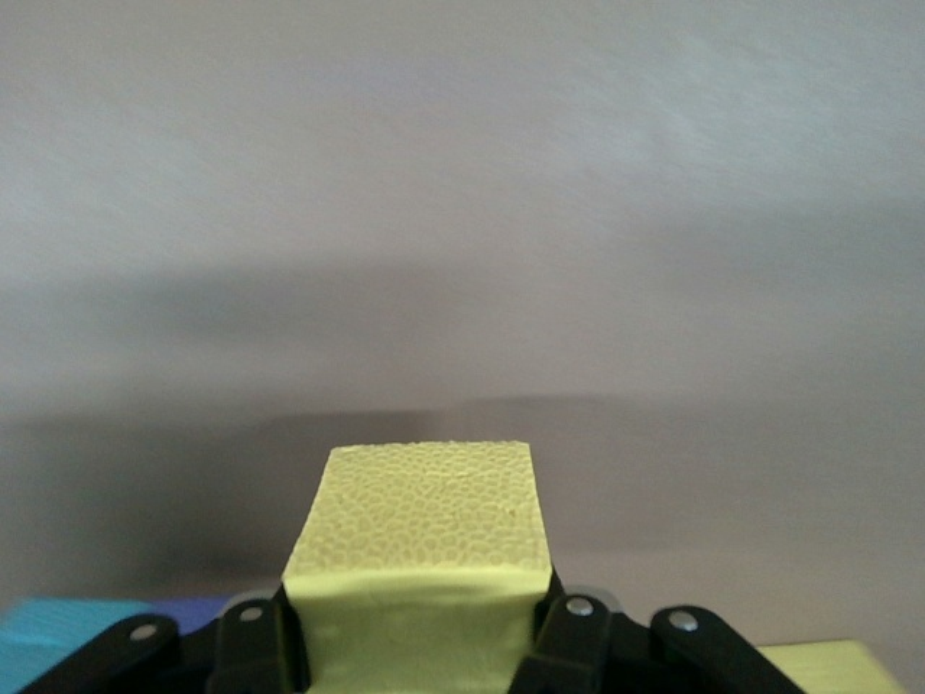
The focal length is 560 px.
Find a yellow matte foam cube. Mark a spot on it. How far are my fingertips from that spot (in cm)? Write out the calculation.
Where the fingertips would meet: at (429, 552), depth ≈ 16.4 cm
Yellow matte foam cube: at (419, 571), depth ≈ 12.0 cm
Forward = object depth - fingertip depth = 12.0 - 16.4 = -4.4 cm
Right of the fingertips ≈ 0.1 cm
Down from the fingertips ≈ -1.2 cm
Straight-line distance = sqrt(forward^2 + right^2 + down^2) = sqrt((-4.4)^2 + 0.1^2 + (-1.2)^2) = 4.6 cm
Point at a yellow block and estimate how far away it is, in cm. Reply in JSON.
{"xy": [827, 665], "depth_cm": 24.9}
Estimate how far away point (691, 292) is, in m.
0.220
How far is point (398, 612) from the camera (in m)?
0.120
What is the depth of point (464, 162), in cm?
21.0
